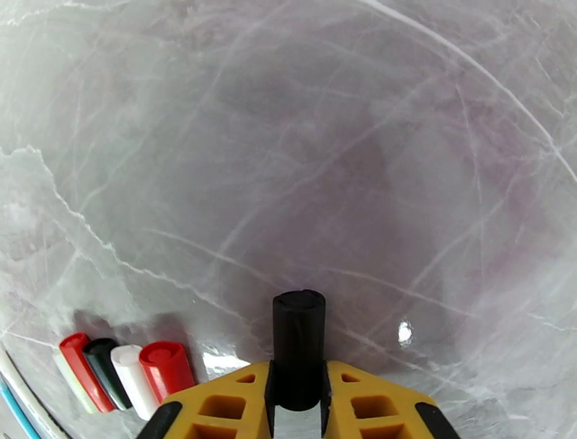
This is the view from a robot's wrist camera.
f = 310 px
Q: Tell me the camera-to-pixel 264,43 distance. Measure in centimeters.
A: 7.9
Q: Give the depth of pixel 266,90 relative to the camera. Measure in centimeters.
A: 8.1
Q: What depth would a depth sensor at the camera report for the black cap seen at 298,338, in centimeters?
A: 8.2
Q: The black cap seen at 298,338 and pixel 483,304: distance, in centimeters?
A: 6.4
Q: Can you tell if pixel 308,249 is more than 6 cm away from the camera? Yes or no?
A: Yes
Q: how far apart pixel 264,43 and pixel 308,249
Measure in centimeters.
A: 6.3
